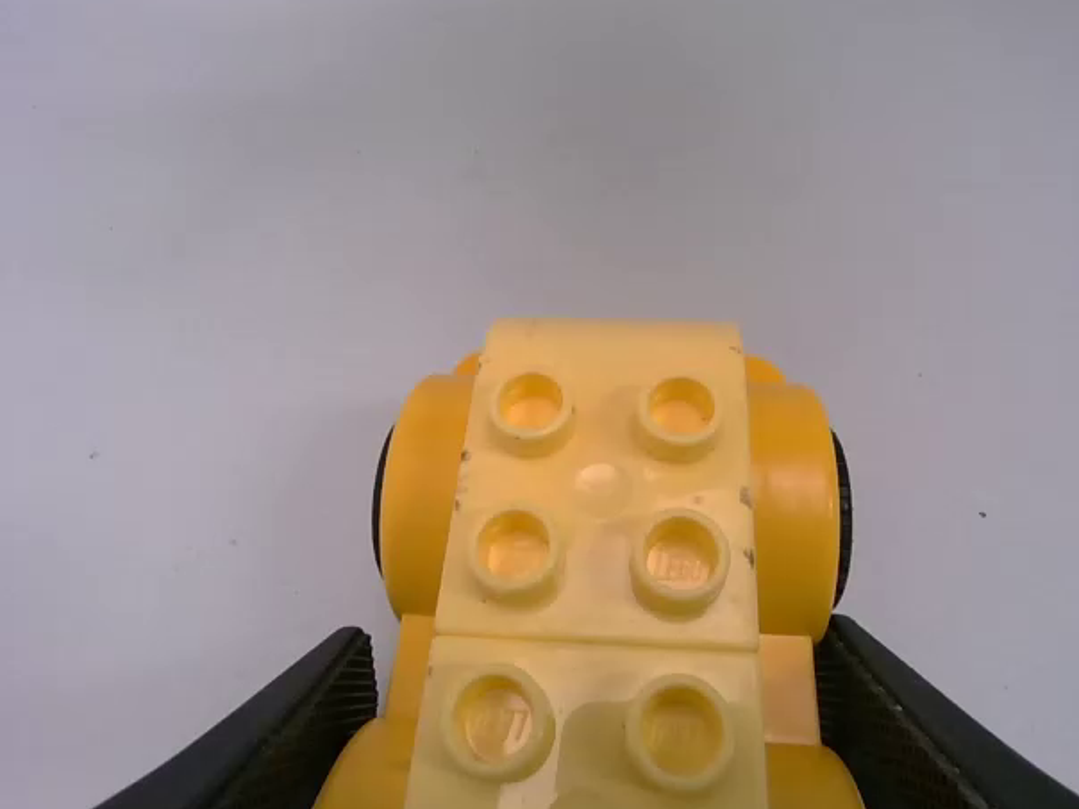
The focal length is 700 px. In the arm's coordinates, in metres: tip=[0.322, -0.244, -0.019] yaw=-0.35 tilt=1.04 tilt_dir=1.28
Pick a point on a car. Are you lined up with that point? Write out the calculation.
Car: pixel (599, 565)
Spot straight below the gripper: (590, 663)
Gap right in the image ≈ 0.004 m
Gap up in the image ≈ 0.001 m
Image right, in the arm's axes = (cos(yaw), sin(yaw)) = (cos(-0.35), sin(-0.35)) = (0.939, -0.343)
Image up, in the arm's axes = (-sin(yaw), cos(yaw)) = (0.343, 0.939)
Move = gap right · image right + gap up · image up = 0.004 · (0.939, -0.343) + 0.001 · (0.343, 0.939) = (0.004, 0.000) m
Goal = tip + move = (0.322, -0.244) + (0.004, 0.000) = (0.326, -0.244) m
Distance to move = √(0.004² + 0.000²) = 0.004 m
Lined up (within 0.02 m)? 0.004 < 0.02, so yes
